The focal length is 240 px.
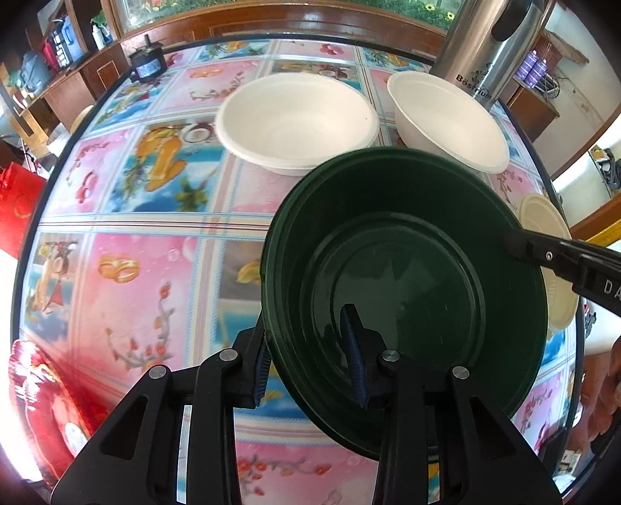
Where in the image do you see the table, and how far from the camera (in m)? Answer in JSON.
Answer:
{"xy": [136, 272], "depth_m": 0.155}

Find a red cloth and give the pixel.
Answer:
(46,392)

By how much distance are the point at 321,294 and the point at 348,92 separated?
0.174m

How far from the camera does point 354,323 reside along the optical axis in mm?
101

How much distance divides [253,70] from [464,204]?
0.305 m

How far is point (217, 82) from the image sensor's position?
241 mm

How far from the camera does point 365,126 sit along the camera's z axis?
166 millimetres

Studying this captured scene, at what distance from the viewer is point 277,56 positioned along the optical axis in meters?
0.269

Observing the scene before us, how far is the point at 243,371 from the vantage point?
0.243 feet

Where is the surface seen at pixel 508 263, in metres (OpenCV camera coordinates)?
(0.145, 0.007, 0.127)

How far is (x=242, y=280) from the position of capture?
0.526ft

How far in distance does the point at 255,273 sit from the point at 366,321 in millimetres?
81

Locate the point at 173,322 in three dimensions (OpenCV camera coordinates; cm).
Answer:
(-9.6, 4.9, 14.7)

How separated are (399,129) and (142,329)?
11.30 inches

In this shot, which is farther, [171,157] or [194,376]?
[171,157]

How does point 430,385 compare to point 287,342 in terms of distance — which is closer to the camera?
point 430,385

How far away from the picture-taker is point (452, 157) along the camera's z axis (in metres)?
0.153

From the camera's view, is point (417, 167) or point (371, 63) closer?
point (417, 167)

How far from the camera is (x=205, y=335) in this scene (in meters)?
0.146
